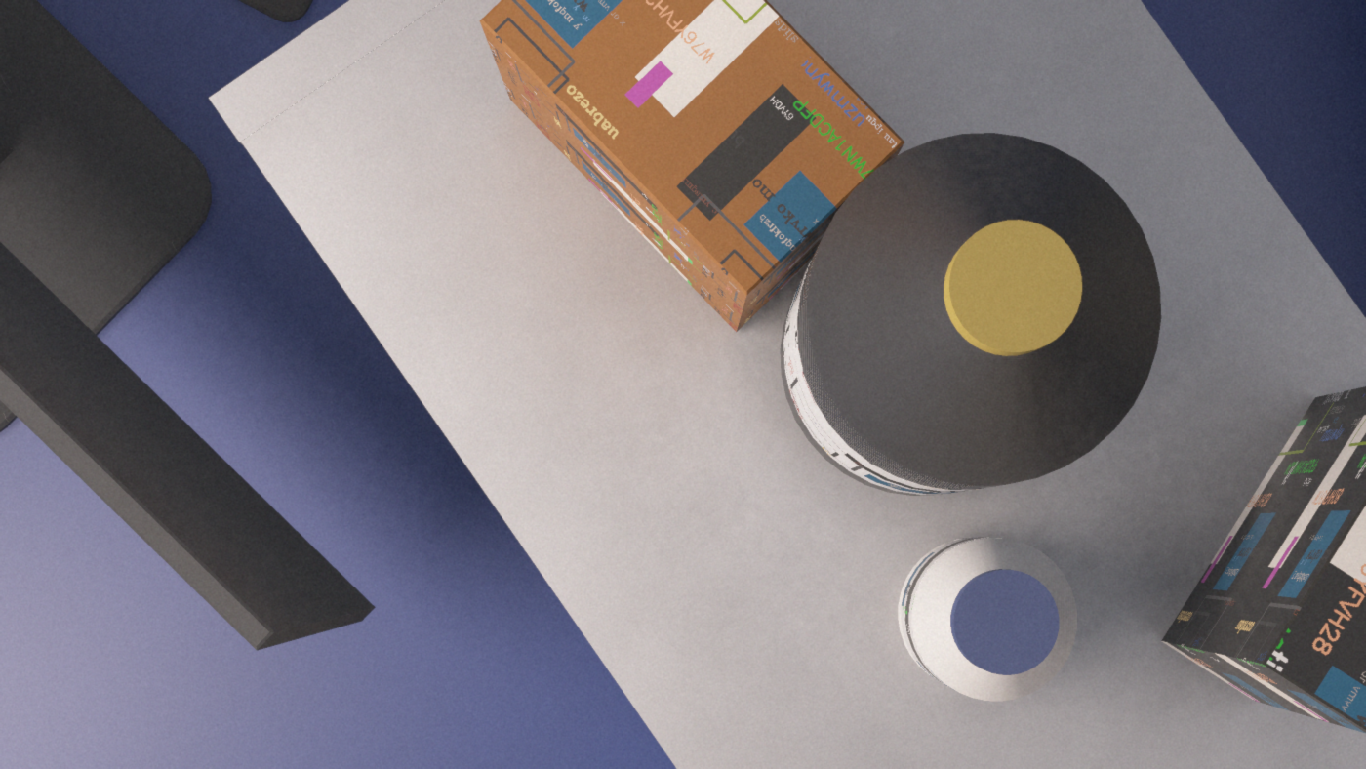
| the spot at pixel (942,432) depth value (m) | 0.828 |
| the box at (697,129) observed depth (m) | 0.914 |
| 3D dist the spot at pixel (98,204) to the bottle at (987,617) (m) | 0.653 |
| camera depth of the bottle at (987,617) (m) | 0.970 |
| depth to the spot at pixel (58,161) (m) | 1.505 |
| point-to-point distance the spot at pixel (1,188)–the box at (697,129) (m) | 0.665 |
| Euclidean the spot at pixel (660,728)–the spot at pixel (942,432) (m) | 0.275 |
| the spot at pixel (58,161) to the spot at pixel (1234,515) dist (m) | 0.636 |
